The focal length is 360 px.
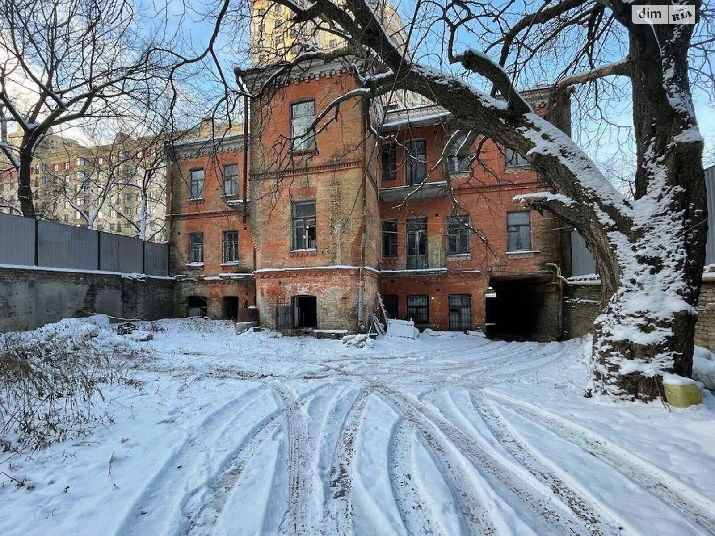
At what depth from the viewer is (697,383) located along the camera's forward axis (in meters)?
4.57

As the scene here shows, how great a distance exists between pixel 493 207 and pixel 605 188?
463 inches

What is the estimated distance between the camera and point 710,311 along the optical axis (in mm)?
6926

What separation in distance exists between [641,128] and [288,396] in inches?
267

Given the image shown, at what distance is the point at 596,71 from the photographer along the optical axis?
5.99 m

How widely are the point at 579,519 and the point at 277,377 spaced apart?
573cm

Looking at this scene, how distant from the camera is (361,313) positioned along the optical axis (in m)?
13.8

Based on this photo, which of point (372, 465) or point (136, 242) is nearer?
point (372, 465)

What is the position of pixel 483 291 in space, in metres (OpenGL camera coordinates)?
(5.68, -1.07, -16.11)

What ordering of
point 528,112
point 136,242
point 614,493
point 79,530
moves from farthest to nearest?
point 136,242 > point 528,112 > point 614,493 > point 79,530

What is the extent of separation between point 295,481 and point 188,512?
0.86 m

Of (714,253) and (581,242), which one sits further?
(581,242)

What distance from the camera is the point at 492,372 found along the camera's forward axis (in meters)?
8.05

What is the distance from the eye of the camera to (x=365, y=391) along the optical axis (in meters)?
6.28

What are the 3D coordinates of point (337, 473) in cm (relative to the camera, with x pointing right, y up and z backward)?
(-19, -190, -332)

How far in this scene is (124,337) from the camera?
39.6 feet

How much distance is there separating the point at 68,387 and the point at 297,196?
1076 centimetres

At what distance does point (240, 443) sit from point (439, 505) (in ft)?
7.28

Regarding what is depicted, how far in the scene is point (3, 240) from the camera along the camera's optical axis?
1296cm

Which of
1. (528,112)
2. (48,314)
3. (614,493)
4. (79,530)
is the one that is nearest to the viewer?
(79,530)

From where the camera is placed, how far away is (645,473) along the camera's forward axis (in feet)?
10.5

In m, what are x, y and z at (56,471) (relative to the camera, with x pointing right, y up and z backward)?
(-2.74, -1.85, -3.26)

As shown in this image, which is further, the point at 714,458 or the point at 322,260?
the point at 322,260
